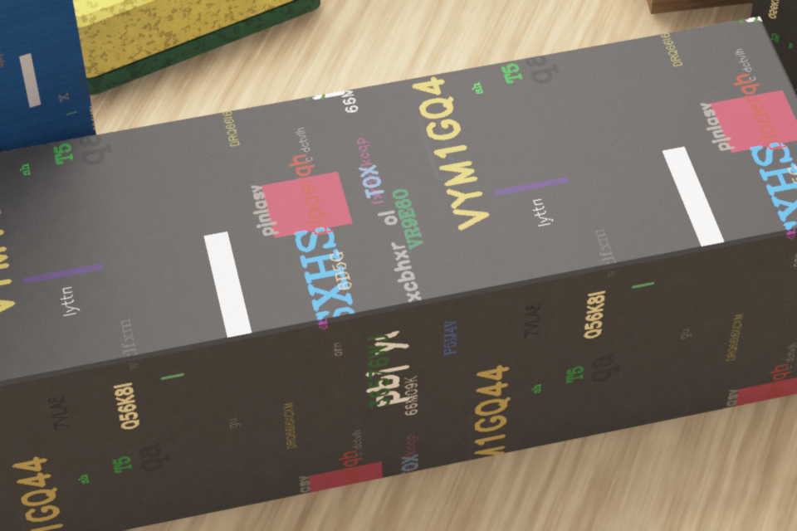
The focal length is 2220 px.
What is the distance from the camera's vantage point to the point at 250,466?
1.686 feet

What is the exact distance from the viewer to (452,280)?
48.4cm

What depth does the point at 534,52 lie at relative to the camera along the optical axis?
61.8cm

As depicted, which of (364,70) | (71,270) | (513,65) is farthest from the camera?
(364,70)

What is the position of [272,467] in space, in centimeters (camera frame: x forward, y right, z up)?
(51.6, -2.9, -4.7)

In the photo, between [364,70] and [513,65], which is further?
[364,70]

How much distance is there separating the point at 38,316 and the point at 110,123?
0.134 metres

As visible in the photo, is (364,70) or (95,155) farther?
(364,70)

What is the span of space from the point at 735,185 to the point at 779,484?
7.8 centimetres

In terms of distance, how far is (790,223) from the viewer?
493 millimetres

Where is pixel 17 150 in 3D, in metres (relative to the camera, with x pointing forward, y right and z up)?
(0.508, -0.087, 0.026)

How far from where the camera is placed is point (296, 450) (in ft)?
1.683

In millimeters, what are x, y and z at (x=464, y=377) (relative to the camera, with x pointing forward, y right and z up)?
(506, 15, -26)

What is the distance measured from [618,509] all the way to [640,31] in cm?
15.8

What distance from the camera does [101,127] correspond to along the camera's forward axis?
60.3cm

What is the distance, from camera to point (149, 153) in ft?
1.665

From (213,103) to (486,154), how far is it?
0.125 m

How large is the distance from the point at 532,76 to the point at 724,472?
106 mm

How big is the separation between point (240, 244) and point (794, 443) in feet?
0.481

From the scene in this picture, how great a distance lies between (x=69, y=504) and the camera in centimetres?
50.9

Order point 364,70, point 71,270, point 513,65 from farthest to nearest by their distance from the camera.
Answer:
1. point 364,70
2. point 513,65
3. point 71,270

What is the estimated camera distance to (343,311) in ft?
1.571
